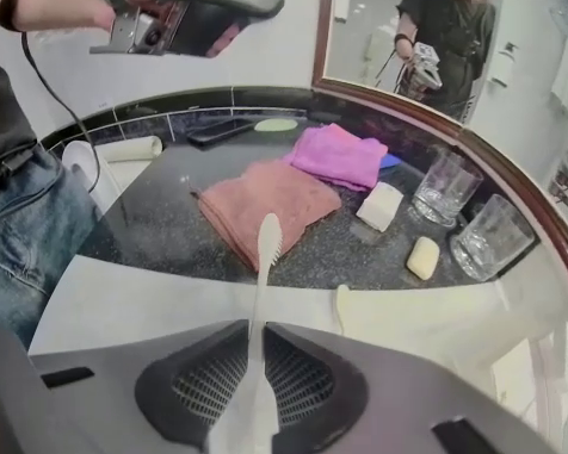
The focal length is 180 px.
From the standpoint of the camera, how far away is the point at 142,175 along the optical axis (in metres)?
0.27

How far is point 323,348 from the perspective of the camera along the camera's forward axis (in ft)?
0.24

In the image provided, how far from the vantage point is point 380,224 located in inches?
8.57

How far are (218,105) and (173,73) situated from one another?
0.18 meters

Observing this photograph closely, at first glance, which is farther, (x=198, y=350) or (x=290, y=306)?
(x=290, y=306)

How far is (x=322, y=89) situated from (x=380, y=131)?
195mm

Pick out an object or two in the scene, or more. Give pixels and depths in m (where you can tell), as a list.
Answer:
- brown cloth [267, 193]: 0.220 m
- toothbrush [260, 312]

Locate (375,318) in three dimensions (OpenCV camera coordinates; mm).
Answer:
(86, 83, 149)

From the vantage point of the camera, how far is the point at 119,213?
0.20m

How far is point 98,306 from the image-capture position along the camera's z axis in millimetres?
115

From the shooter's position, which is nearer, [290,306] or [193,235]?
[290,306]

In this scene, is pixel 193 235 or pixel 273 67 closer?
pixel 193 235

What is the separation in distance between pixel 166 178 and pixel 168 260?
0.17 meters

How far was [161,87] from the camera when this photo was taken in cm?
40.7

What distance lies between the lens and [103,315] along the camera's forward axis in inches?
4.40

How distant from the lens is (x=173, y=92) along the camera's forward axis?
0.43 metres

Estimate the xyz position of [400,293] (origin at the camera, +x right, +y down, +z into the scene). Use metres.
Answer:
(0.122, 0.068, 0.167)

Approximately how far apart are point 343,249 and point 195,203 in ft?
0.65
